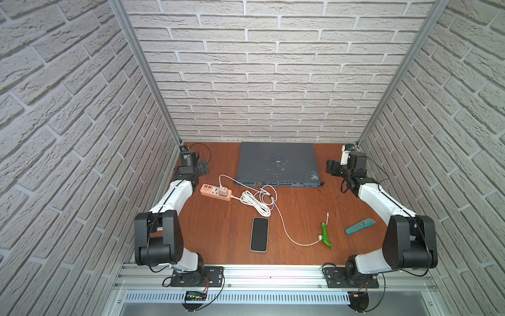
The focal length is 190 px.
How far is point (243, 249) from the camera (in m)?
0.829
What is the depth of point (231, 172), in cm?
108.8
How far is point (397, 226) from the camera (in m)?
0.445
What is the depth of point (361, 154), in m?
0.704
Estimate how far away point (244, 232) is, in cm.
87.2
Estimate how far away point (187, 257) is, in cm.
58.3
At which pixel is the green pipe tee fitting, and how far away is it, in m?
(324, 235), 0.847 m
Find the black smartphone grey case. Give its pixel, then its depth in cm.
(259, 241), 83.6 cm
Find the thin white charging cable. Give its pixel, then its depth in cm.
(273, 203), 95.1 cm
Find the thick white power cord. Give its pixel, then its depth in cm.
(247, 197), 93.3 cm
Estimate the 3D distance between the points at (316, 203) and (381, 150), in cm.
48.5
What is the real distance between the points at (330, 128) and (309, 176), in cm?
38.1
